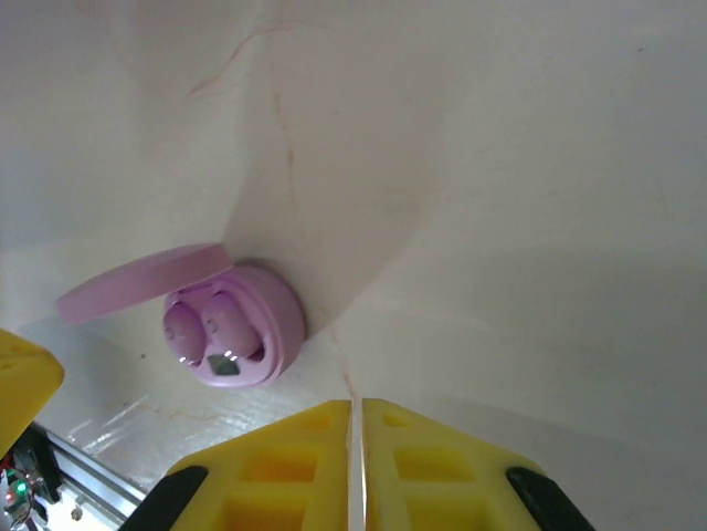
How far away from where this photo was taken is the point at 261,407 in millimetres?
174

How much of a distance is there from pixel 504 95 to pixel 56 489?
468 mm

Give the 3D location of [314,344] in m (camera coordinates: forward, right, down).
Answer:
(0.145, -0.012, 0.026)

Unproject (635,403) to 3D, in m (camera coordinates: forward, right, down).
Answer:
(0.095, 0.063, 0.030)

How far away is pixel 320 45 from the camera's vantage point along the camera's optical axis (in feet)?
0.361

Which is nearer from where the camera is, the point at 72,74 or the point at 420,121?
the point at 420,121

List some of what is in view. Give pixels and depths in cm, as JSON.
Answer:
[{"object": "purple charging case", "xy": [238, 332], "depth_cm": 13.1}]

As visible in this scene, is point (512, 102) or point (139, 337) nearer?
point (512, 102)

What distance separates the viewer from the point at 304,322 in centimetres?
14.5

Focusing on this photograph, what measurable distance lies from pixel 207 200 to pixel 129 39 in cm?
6.1

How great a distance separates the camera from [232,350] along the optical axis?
13.4 cm

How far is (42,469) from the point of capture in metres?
0.364

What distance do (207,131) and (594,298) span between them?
4.81 inches

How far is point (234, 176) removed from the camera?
0.142m

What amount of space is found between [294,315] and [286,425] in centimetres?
5.9

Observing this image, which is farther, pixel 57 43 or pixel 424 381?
pixel 57 43

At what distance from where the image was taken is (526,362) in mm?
106

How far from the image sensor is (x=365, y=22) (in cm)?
10.2
